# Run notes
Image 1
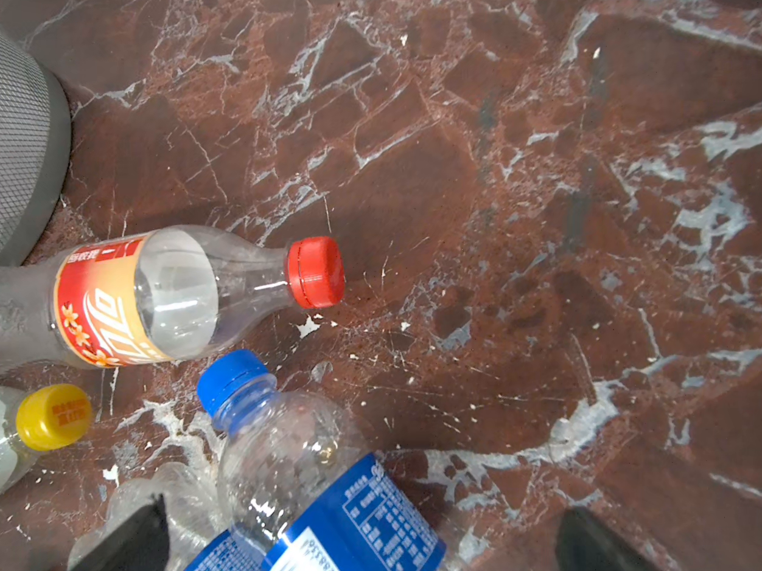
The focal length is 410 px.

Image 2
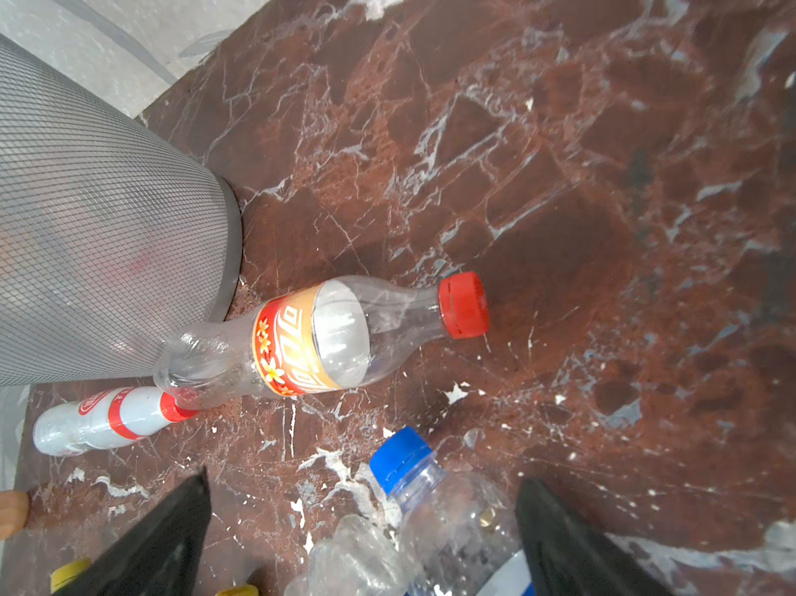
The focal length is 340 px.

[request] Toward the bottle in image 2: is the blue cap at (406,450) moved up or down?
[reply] Up
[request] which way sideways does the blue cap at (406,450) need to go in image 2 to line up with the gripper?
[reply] Left
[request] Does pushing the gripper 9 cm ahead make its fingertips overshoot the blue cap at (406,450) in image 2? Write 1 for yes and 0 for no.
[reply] 1
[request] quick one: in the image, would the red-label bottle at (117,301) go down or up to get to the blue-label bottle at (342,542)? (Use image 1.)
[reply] Down
